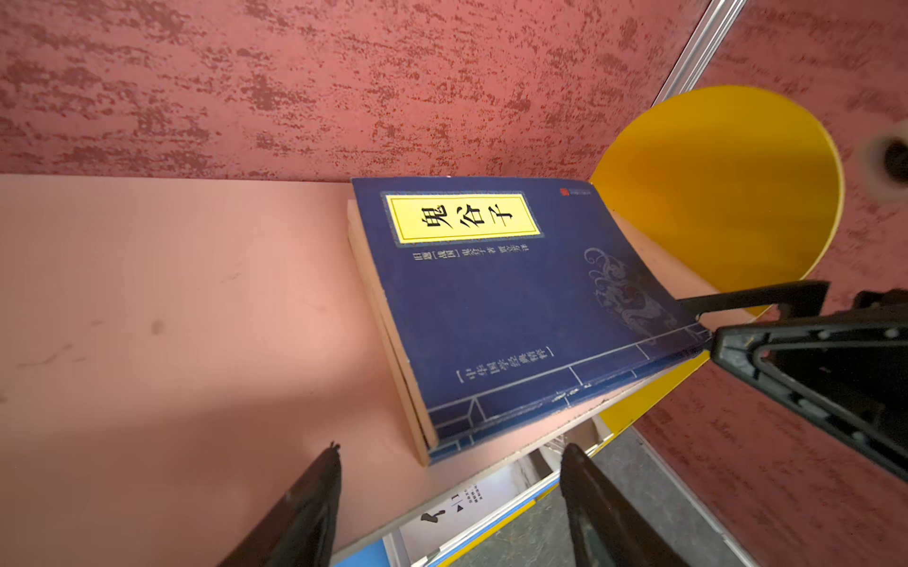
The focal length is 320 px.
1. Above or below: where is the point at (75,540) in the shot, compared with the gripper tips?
In the shot, the point at (75,540) is below the gripper tips.
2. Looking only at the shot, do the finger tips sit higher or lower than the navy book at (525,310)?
The finger tips are lower in the shot.
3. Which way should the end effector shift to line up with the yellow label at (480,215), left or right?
In this image, the yellow label at (480,215) sits on the gripper's right.
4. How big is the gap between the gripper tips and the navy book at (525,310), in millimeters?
The navy book at (525,310) lies roughly 77 mm from the fingertips.
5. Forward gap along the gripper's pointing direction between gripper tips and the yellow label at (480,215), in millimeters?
The along-axis distance from the fingertips to the yellow label at (480,215) works out to 117 mm.
